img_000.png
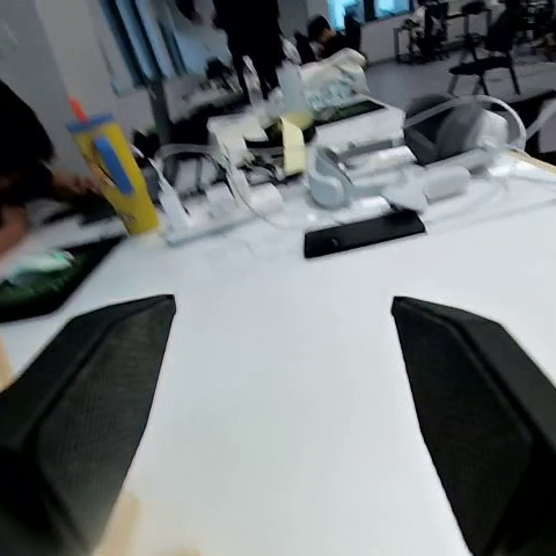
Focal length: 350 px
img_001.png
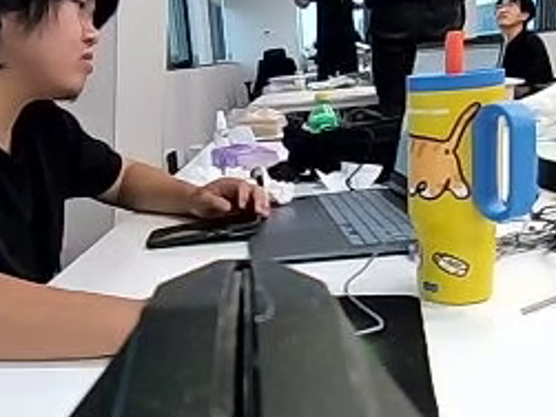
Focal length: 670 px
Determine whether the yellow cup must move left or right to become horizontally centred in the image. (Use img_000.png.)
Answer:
Right.
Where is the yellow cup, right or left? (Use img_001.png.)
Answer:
Right.
